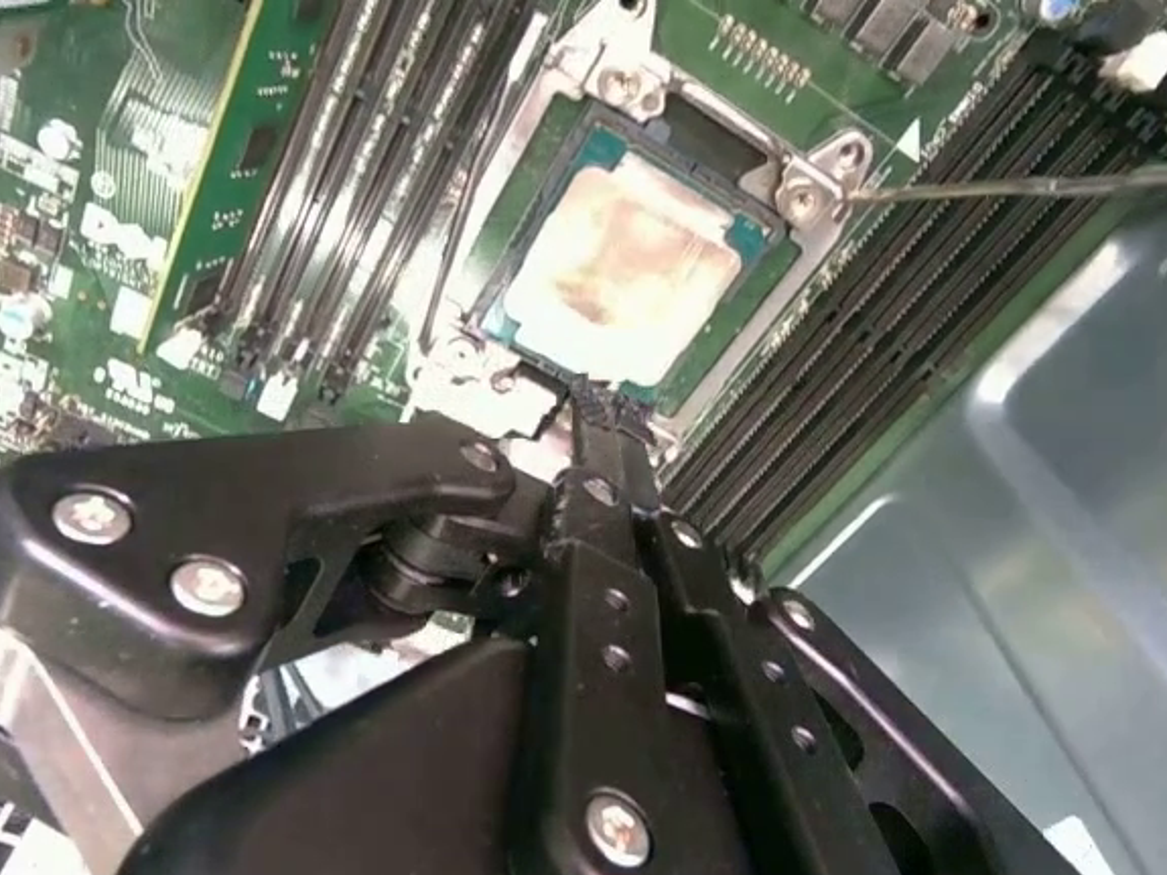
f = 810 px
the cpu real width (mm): 43
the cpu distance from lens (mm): 179
